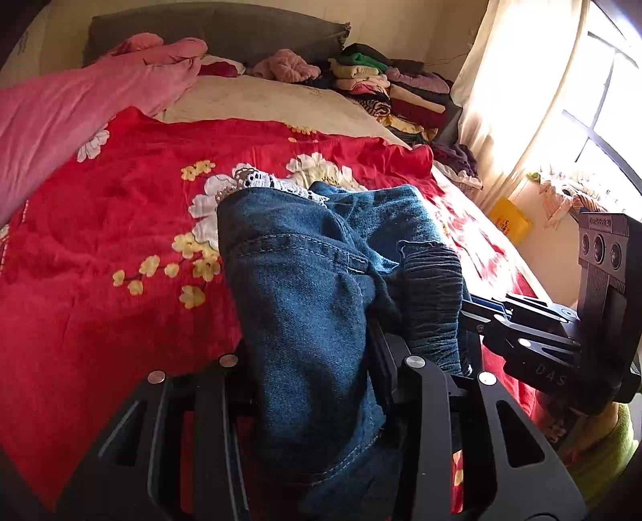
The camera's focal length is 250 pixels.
(1) As seen in the photo, which lies farther from the camera: the elastic waistband at pixel [433, 304] or the red floral sheet at pixel [120, 240]?
a) the red floral sheet
b) the elastic waistband
Solution: a
(2) Camera distance of the spot at pixel [393, 301]?
a) 12.0 cm
b) 7.1 cm
c) 2.5 cm
d) 4.2 cm
Solution: a
(3) The spot at pixel [200, 309] is how far from the camera?
a) 36.1 cm
b) 17.5 cm
Solution: b
(4) Checking: how far is the spot at pixel [243, 152] from my camera right now?
a) 32.6 cm
b) 54.9 cm
c) 19.3 cm
Solution: a
(5) Which is the more distant of the spot at pixel [465, 188] and the spot at pixel [409, 376]?
a) the spot at pixel [465, 188]
b) the spot at pixel [409, 376]
Solution: a
